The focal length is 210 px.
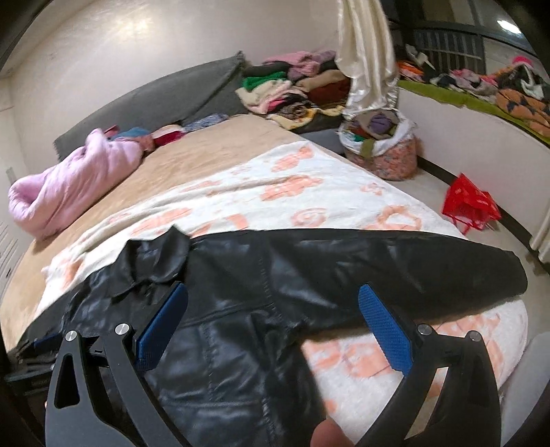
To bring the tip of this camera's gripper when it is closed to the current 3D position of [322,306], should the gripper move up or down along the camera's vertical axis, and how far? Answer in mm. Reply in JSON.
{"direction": "down", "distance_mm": 49}

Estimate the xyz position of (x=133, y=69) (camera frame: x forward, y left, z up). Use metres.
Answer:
(1.272, 1.358, 1.511)

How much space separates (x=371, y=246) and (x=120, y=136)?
151.1 cm

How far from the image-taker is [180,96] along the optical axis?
148.8 centimetres

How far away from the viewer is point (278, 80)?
1305mm

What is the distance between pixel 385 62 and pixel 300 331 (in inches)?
67.35

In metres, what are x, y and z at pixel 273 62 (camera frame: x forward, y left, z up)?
(1.385, -0.001, 1.367)

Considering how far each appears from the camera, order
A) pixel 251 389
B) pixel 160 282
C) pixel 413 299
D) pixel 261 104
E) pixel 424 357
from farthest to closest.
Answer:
pixel 261 104 → pixel 160 282 → pixel 413 299 → pixel 251 389 → pixel 424 357

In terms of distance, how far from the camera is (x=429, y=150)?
3.978 ft

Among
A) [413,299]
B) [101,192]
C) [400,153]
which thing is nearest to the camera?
[413,299]

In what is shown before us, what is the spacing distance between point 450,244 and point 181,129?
1.822 meters

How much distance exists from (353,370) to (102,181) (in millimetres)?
1132

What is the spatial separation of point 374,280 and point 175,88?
204.4cm

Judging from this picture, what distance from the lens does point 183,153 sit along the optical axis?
3.462ft

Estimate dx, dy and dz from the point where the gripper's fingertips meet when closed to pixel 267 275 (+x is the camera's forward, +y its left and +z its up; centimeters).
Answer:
(13.8, 0.9, -2.8)

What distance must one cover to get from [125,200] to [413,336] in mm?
919

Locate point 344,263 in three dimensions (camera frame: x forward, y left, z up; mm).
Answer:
(246, -86, -46)

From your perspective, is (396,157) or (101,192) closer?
(101,192)

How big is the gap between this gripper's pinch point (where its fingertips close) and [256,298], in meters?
0.129

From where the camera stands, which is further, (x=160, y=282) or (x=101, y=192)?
(x=101, y=192)

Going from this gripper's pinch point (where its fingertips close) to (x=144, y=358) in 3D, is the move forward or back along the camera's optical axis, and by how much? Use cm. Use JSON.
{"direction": "back", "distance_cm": 7.0}

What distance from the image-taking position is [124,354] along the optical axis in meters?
0.051

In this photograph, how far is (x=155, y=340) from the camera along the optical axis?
0.071m

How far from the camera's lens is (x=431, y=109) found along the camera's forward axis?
3.406 feet

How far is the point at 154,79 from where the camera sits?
1418mm

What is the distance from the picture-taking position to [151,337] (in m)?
0.069
